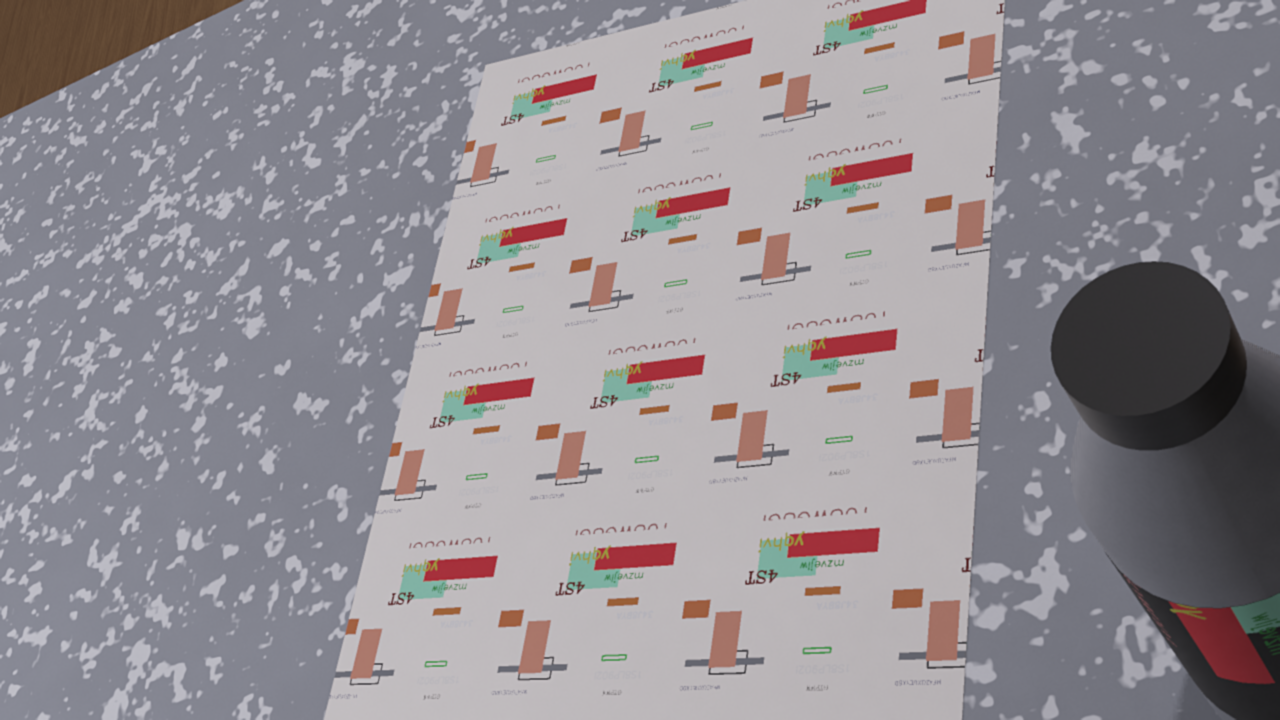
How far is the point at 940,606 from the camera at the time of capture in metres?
0.441

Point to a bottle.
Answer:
(1181, 470)

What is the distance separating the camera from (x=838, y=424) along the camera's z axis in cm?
48.5

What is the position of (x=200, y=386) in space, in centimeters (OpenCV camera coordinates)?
(-16.9, 1.0, 63.9)

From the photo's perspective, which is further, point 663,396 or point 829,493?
point 663,396

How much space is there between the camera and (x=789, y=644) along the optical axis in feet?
1.500

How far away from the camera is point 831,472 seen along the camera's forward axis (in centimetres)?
47.8

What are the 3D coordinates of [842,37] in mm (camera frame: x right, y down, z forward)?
(68, -109, 563)

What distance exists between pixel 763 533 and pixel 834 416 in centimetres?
4.0

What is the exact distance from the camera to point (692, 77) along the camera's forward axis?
0.589m

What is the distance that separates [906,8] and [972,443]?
0.169 meters

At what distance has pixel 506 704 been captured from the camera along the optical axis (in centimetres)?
49.4

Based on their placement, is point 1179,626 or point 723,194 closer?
point 1179,626

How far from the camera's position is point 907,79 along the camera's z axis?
1.768 ft

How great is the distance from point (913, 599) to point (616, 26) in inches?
10.73

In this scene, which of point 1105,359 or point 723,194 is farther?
point 723,194

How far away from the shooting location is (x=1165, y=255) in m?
0.460

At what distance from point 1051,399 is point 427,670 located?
20.6cm
